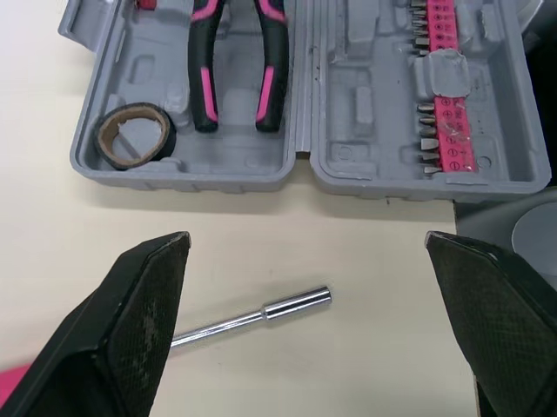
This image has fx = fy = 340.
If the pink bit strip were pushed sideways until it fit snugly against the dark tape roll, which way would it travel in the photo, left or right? Left.
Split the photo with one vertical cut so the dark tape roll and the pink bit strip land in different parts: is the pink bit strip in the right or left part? Right.
